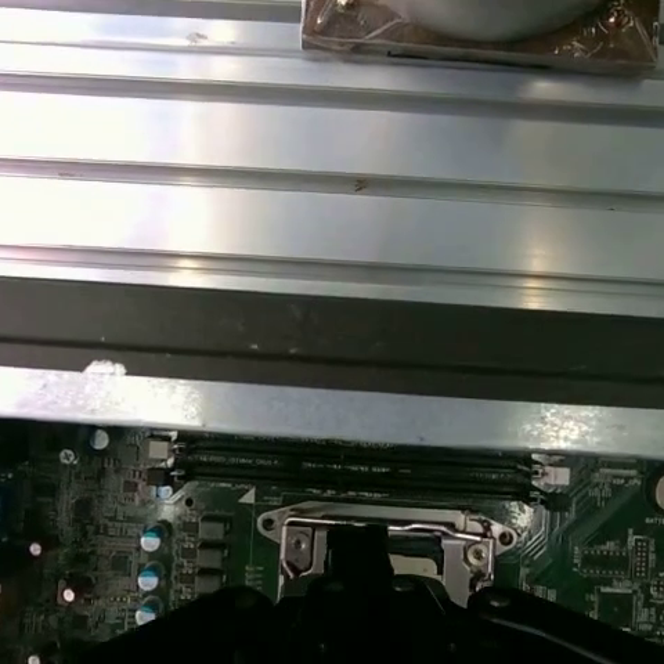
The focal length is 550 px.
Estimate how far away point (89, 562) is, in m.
0.217
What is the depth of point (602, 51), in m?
0.241
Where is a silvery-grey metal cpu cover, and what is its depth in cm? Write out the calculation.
Pixel: (592, 35)
Edge pixels: (303, 35), (657, 35)
Span in pixels = 657 − 303 = 354 px
Actual span ≈ 15.7 cm
Depth = focal length × actual span / span in pixels = 550 × 15.7 / 354 = 24.4 cm
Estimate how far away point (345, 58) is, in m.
0.251
